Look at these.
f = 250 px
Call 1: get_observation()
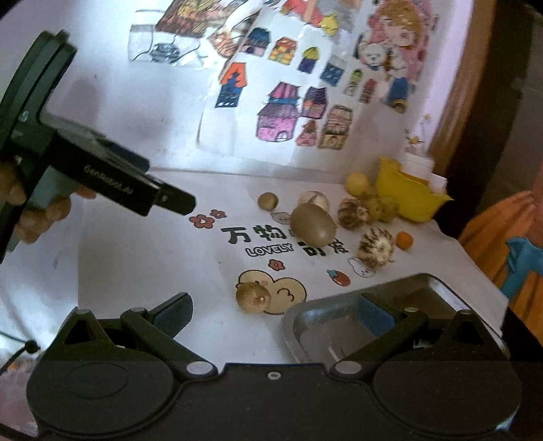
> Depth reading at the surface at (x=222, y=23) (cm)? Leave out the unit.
27.0
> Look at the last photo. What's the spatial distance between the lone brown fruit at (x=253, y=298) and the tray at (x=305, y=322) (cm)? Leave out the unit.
5.4
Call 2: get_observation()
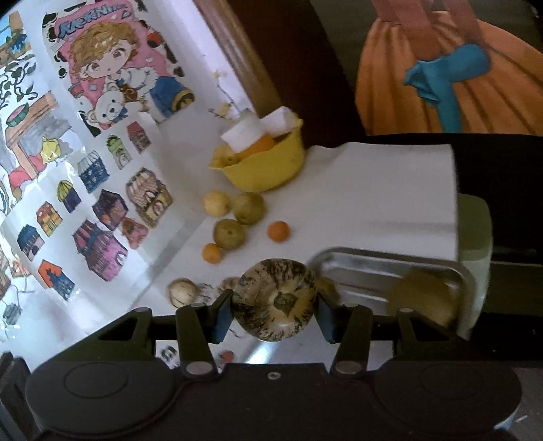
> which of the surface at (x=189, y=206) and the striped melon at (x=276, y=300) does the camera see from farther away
surface at (x=189, y=206)
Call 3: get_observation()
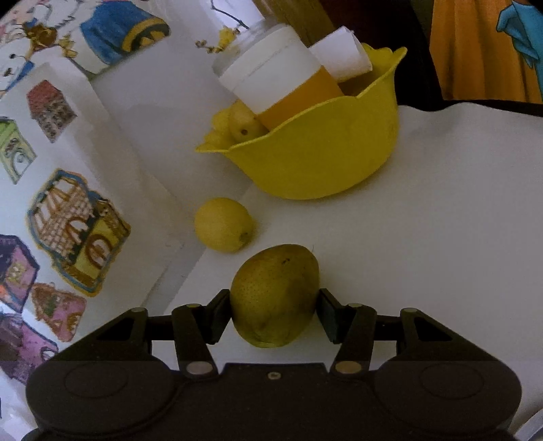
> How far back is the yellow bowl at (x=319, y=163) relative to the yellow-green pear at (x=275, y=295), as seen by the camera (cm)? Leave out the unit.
7.2
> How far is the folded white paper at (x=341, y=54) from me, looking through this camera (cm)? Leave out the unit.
18.8
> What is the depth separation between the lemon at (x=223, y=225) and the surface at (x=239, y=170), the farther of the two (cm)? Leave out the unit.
8.4
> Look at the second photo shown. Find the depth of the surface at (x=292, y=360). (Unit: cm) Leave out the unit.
24.1
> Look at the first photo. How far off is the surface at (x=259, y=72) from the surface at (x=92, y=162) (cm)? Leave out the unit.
32.7
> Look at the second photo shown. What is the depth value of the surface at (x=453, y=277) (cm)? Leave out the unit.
20.9
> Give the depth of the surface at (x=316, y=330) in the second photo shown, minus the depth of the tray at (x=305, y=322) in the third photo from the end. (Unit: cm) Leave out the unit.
3.9
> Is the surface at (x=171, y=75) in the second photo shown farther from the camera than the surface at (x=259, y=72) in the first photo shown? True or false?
True
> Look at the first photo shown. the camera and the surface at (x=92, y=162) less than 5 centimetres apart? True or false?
False
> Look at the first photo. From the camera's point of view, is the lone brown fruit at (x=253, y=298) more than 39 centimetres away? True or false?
False
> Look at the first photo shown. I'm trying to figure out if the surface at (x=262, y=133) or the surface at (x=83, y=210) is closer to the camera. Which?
surface at (x=83, y=210)
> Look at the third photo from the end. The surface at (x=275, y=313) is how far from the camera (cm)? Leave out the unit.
22.3
